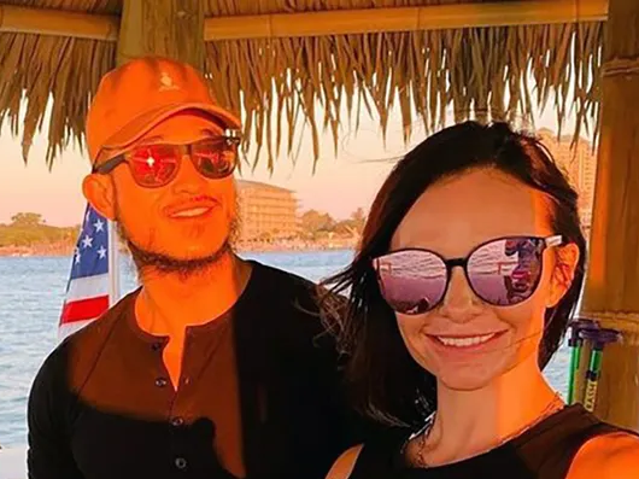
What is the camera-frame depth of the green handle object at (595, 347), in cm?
236.1
